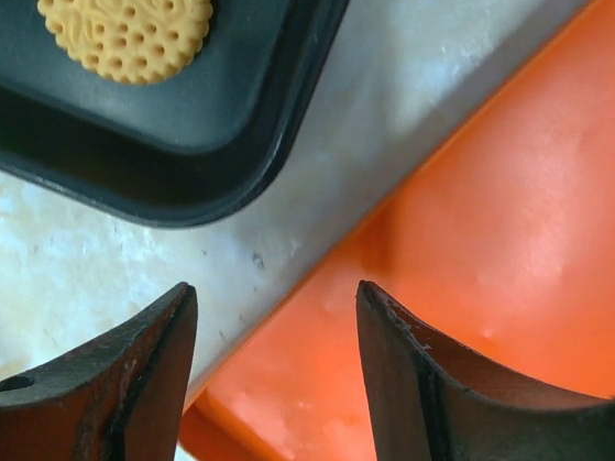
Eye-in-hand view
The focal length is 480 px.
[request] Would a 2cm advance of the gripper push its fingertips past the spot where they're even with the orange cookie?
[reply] no
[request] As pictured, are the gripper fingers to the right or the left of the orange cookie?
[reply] right
